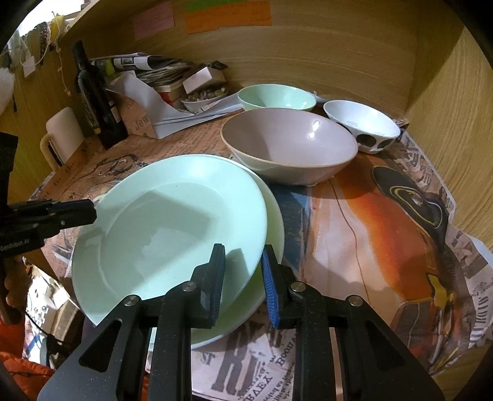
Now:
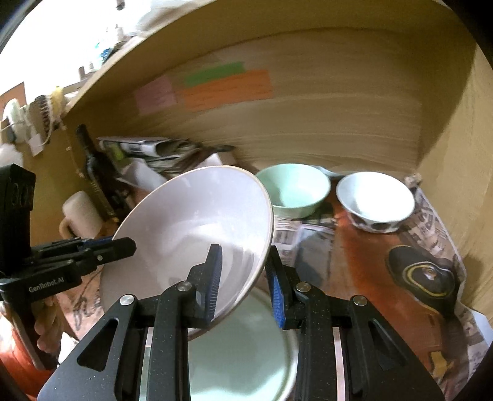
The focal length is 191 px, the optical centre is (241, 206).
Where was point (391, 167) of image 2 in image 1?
[380, 106]
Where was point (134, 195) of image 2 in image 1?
[119, 107]
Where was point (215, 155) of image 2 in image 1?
[206, 68]
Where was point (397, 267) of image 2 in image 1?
[383, 182]
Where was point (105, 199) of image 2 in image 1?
[91, 109]
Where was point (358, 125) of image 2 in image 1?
[350, 60]
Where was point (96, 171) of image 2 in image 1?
[85, 84]
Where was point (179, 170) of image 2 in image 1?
[169, 80]
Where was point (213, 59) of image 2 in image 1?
out of view
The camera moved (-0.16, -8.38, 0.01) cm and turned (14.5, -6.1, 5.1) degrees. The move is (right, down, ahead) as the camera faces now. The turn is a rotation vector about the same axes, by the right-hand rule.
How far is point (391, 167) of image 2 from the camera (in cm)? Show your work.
Match in image 1: (380, 106)
Lens distortion: too large to triangulate
Depth ≈ 30.3 cm
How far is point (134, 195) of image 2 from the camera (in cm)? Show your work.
Match in image 1: (119, 107)
Lens distortion: too large to triangulate
Depth ≈ 38.7 cm
